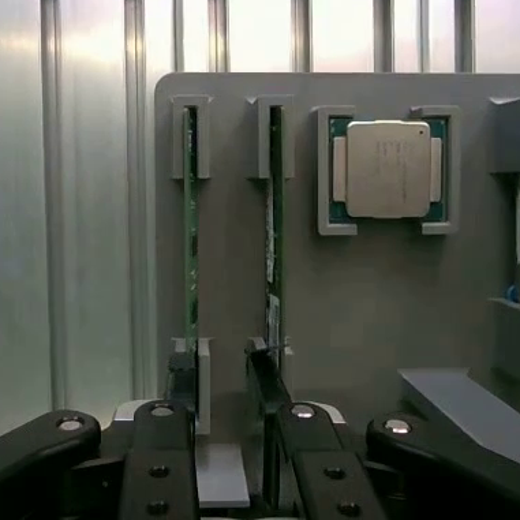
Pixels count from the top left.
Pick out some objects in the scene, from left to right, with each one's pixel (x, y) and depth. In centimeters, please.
- green RAM stick: [190, 145]; 22.9 cm
- green RAM stick: [275, 186]; 23.2 cm
- CPU processor: [385, 169]; 23.8 cm

